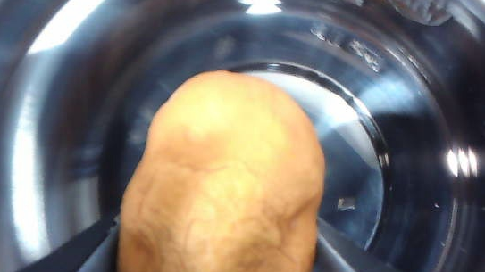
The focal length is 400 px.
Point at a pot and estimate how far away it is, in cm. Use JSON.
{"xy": [31, 105], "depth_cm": 15.4}
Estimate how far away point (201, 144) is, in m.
0.096
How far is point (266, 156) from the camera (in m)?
0.095
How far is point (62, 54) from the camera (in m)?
0.153
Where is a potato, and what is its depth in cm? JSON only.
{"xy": [222, 212], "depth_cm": 9.0}
